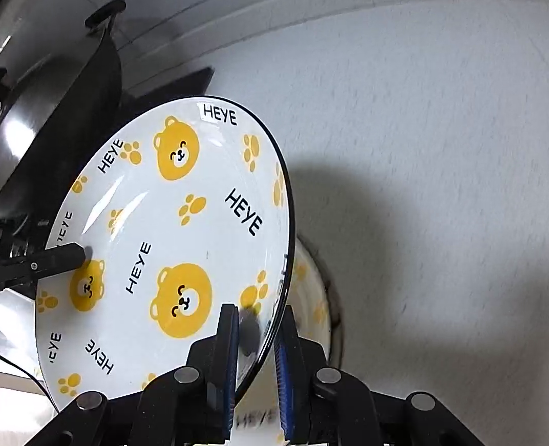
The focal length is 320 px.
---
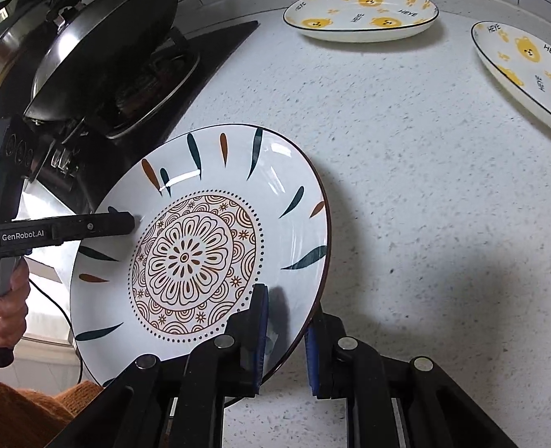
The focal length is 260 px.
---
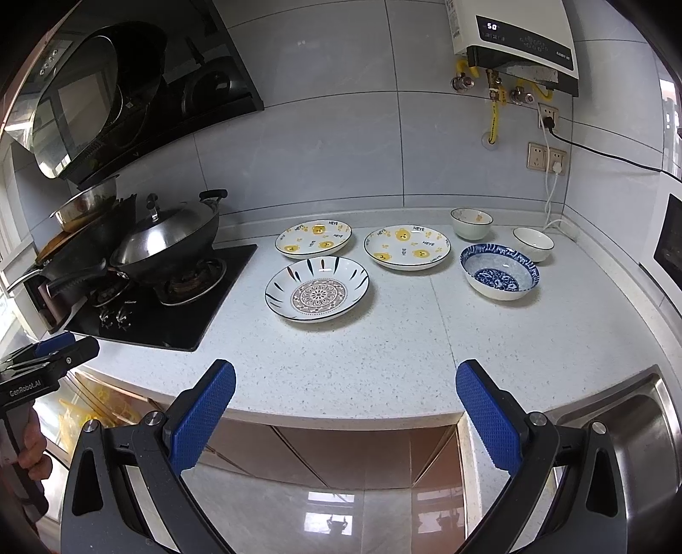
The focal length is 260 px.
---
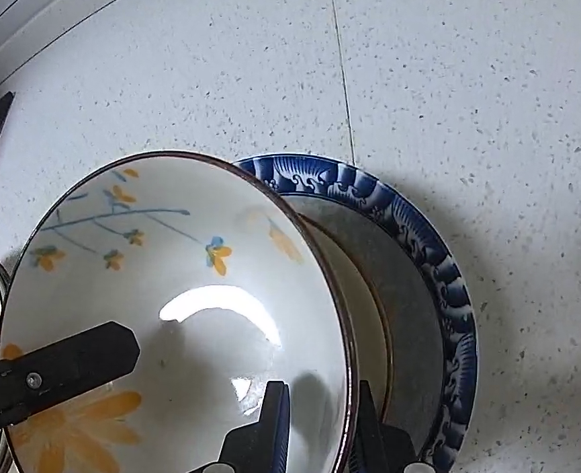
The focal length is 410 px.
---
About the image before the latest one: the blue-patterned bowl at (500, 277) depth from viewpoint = 467 mm
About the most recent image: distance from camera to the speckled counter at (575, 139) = 173 mm
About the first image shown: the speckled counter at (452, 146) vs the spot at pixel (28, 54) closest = the speckled counter at (452, 146)
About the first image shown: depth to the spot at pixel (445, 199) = 194 mm
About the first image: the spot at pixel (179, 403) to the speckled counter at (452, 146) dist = 237 mm
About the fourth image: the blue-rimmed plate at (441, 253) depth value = 132 mm
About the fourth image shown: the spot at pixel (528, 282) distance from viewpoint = 161 mm
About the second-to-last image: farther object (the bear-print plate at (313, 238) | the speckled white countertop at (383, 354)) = the bear-print plate
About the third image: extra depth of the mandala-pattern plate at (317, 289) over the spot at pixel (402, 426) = 206 mm
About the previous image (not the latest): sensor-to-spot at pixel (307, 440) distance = 387 mm
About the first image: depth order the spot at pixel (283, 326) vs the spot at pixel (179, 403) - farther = the spot at pixel (283, 326)
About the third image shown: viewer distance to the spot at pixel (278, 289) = 496 mm
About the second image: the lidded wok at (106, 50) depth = 187 mm
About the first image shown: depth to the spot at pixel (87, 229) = 195 mm
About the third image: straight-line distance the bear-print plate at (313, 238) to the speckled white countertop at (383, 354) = 418 mm
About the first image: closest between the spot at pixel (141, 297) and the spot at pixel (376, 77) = the spot at pixel (141, 297)
